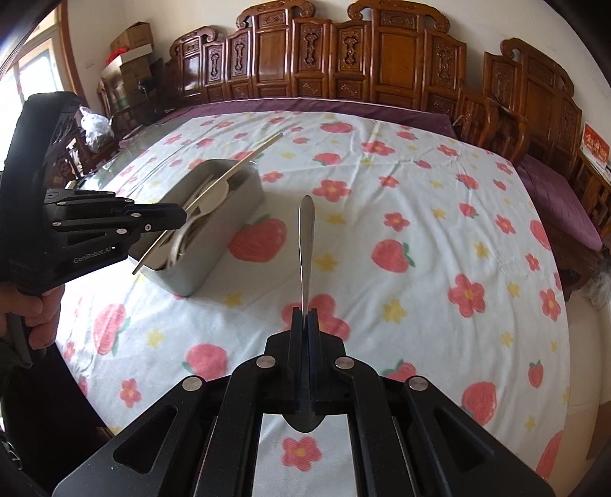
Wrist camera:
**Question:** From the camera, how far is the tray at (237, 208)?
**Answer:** 293 millimetres.

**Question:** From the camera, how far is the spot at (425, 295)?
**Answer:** 232 millimetres.

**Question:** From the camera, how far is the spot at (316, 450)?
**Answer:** 151 millimetres.

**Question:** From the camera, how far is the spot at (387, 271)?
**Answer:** 255 millimetres.

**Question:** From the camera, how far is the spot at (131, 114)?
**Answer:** 1171 millimetres.

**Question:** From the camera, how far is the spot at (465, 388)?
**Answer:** 164 millimetres.

